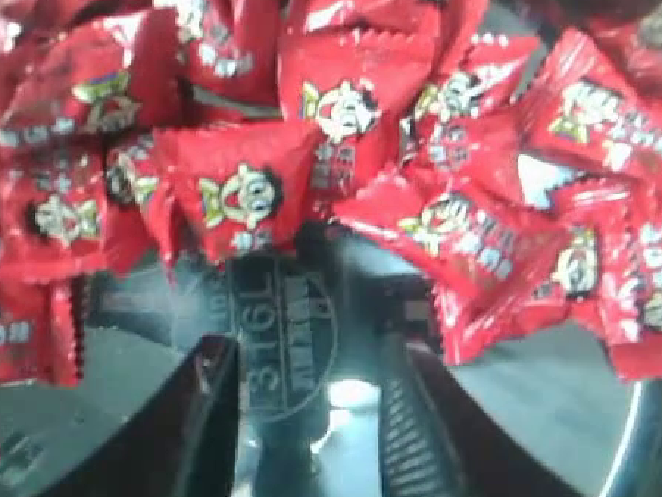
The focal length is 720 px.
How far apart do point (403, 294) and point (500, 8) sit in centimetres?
6.7

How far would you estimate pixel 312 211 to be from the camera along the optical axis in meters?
0.15

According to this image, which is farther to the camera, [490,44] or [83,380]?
[83,380]

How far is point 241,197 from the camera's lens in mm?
136

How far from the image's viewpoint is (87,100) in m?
0.13

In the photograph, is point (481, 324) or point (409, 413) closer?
point (409, 413)

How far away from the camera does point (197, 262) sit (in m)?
0.17

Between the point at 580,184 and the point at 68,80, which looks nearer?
the point at 68,80

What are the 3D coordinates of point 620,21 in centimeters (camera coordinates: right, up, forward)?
(6.0, 4.8, 15.1)

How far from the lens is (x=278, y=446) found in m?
0.17

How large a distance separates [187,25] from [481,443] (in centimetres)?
9.4

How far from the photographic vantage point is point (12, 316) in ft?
0.50

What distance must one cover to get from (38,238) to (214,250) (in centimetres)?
3.7

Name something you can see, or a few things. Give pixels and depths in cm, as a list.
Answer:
- candy (234,197): 13.6 cm

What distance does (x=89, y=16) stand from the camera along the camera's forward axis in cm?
13.6

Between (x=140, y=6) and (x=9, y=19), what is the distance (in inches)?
0.95

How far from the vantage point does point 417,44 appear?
0.472 ft

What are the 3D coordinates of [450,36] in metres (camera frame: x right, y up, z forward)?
(0.025, 0.044, 0.147)
